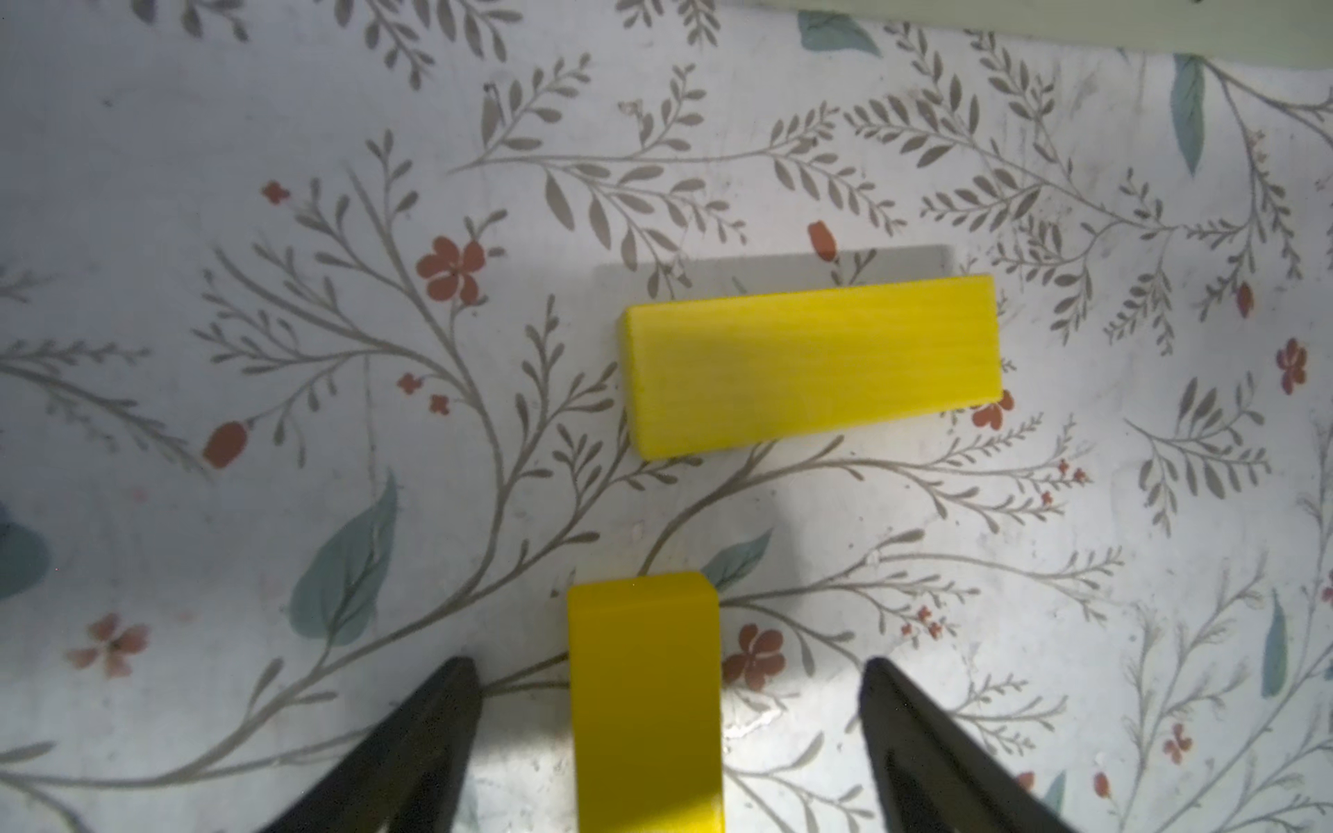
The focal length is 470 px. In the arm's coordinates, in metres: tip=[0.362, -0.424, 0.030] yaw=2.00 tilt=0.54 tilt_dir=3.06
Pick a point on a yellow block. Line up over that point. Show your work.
Yellow block: pixel (752, 368)
Where the gripper would land: (666, 680)
Offset right in the image ≈ 0.017 m
Offset up in the image ≈ 0.059 m
Image right, in the arm's axes = (cos(yaw), sin(yaw)) = (cos(2.00), sin(2.00)) = (-0.416, 0.909)
Image up, in the arm's axes = (-sin(yaw), cos(yaw)) = (-0.909, -0.416)
Move = offset right × image right + offset up × image up = 0.017 × (-0.416, 0.909) + 0.059 × (-0.909, -0.416) = (-0.061, -0.009) m
Target = tip + move = (0.362, -0.424) + (-0.061, -0.009) = (0.301, -0.433) m
Length of the move = √((-0.061)² + (-0.009)²) = 0.062 m
Lined up before moving (within 0.02 m)? 0.062 ≥ 0.02, so no
